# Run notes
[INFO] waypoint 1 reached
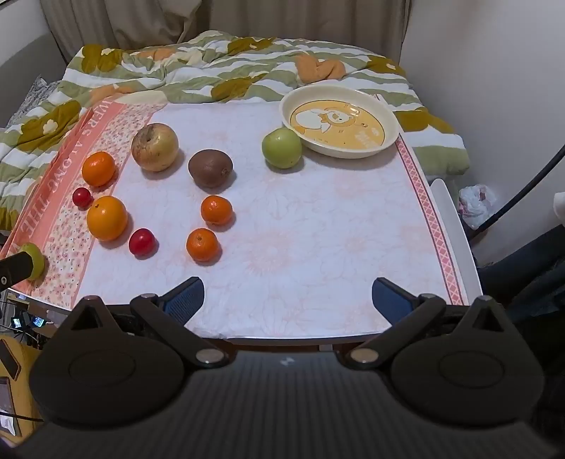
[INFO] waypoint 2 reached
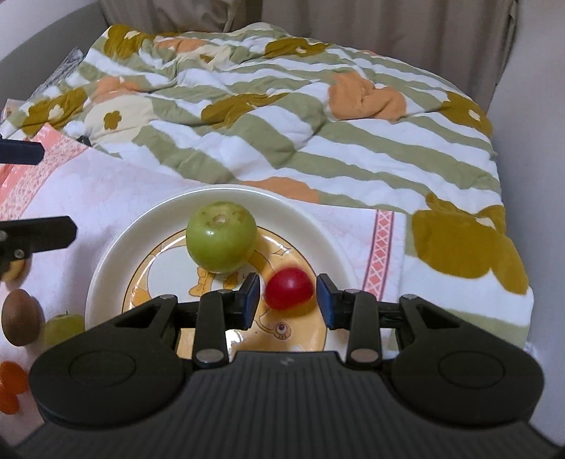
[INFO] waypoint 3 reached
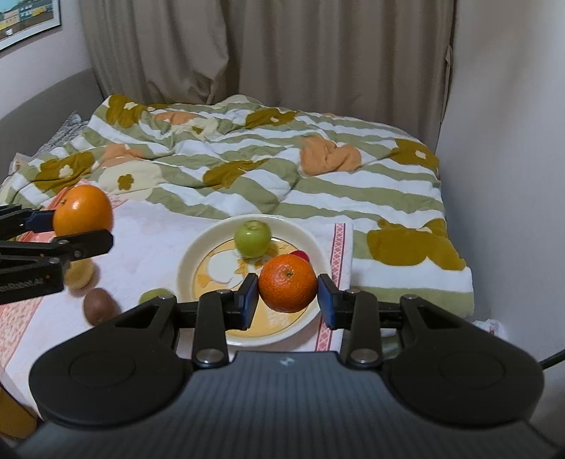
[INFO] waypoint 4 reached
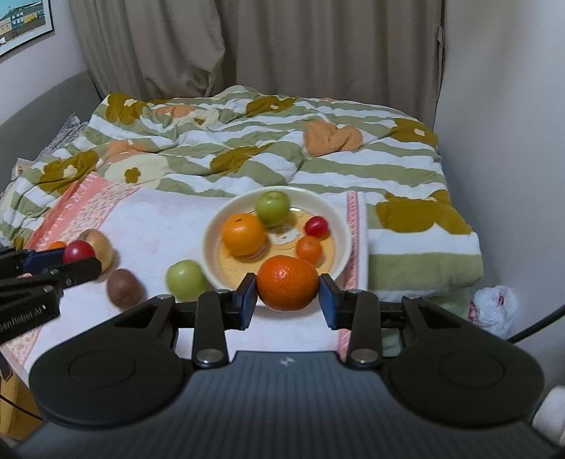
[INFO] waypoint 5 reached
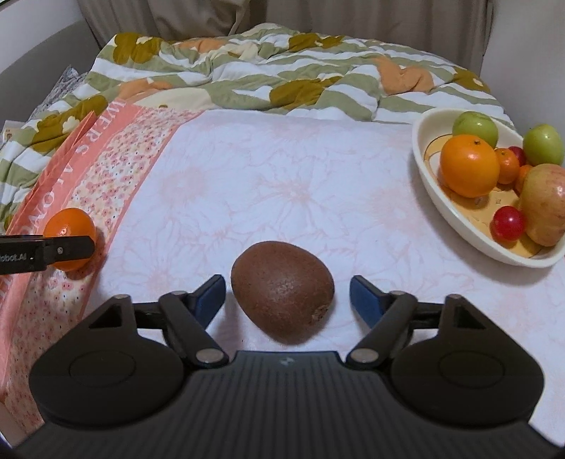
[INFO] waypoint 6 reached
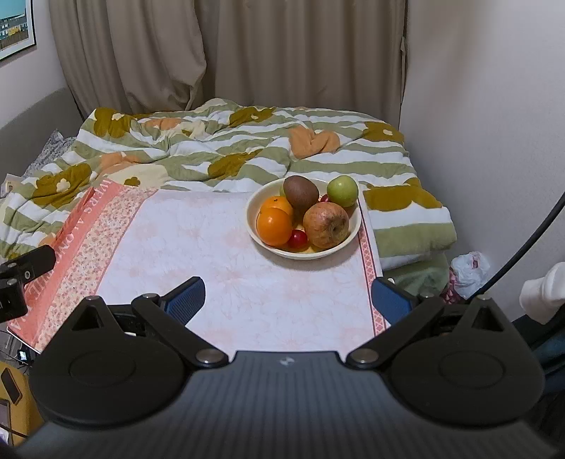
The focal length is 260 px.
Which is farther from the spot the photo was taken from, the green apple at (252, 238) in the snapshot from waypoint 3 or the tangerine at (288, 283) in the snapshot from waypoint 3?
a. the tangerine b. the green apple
b
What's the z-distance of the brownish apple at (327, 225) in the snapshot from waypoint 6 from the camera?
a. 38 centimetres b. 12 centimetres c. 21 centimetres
a
